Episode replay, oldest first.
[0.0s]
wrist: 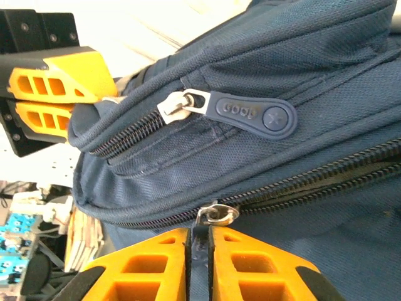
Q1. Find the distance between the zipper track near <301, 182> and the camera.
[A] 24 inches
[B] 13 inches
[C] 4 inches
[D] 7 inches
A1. [C]

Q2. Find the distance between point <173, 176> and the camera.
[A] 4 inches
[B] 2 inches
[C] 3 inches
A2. [A]

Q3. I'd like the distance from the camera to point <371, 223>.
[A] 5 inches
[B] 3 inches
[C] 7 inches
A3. [A]

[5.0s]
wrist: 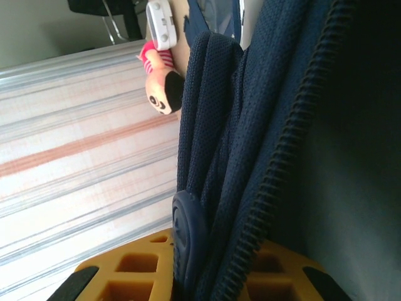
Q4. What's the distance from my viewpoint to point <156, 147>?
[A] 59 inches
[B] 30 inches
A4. [B]

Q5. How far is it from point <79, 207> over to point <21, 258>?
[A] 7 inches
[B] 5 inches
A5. [A]

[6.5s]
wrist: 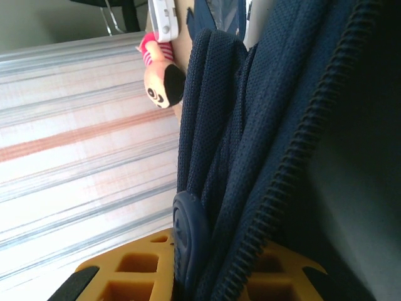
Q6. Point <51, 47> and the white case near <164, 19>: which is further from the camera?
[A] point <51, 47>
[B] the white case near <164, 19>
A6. [A]

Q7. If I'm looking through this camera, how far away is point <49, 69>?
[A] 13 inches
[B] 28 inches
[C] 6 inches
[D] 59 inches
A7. [B]

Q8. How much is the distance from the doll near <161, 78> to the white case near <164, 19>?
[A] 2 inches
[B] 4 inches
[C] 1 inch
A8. [B]

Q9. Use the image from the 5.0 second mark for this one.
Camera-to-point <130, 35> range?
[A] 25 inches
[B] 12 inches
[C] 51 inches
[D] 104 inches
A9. [D]

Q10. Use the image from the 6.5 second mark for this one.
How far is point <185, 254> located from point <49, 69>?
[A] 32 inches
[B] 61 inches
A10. [A]

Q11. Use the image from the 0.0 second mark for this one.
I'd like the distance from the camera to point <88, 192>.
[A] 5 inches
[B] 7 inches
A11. [A]

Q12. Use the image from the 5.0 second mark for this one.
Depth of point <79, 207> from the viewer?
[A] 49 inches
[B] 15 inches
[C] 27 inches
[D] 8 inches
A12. [C]

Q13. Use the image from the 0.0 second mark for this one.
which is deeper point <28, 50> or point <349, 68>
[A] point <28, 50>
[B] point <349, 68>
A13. [A]

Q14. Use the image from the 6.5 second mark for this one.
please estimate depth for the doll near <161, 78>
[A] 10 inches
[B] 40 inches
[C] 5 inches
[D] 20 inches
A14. [D]

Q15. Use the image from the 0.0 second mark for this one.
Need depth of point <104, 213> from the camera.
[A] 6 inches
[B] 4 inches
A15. [B]

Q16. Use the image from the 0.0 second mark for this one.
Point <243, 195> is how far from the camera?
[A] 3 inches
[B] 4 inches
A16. [B]

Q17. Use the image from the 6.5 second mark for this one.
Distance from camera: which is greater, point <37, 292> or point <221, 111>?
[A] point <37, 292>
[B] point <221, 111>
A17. [A]

